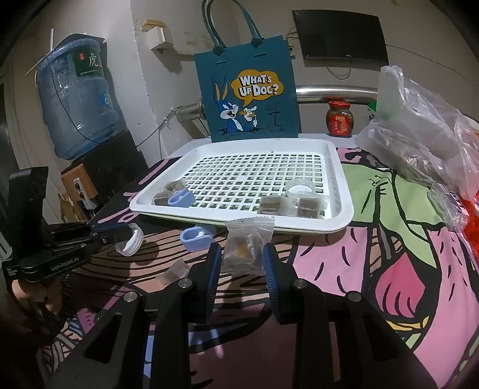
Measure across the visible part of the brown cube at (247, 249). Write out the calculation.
Actual span: about 4.2 cm
Edges: (246, 274), (250, 217)
Span in the image = sqrt((250 - 246)^2 + (274 - 217)^2) = 57 px
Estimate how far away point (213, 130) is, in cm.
52.1
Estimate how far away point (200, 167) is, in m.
0.390
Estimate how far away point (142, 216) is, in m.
0.292
